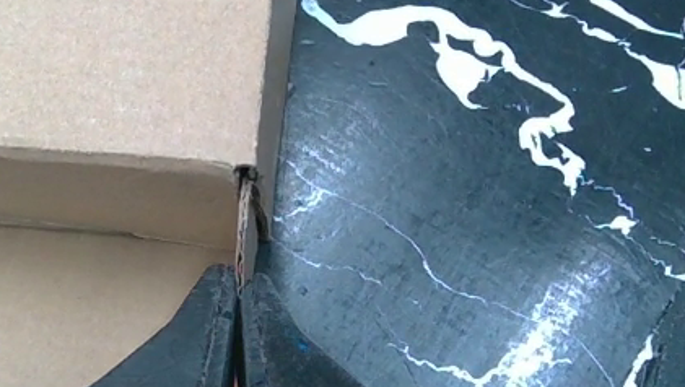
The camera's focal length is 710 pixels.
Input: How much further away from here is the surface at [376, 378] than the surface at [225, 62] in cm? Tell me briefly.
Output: by 3.6 centimetres
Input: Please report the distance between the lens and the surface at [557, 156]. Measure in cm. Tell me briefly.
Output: About 20.2 centimetres from the camera.
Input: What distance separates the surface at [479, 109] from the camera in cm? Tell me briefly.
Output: The surface at [479, 109] sits about 20.6 centimetres away.
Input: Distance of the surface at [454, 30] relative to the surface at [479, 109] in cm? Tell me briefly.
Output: roughly 2.6 centimetres
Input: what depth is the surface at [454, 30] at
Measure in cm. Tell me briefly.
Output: Around 21.3 centimetres.
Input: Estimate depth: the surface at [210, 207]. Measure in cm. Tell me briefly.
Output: It's roughly 15.6 centimetres from the lens.
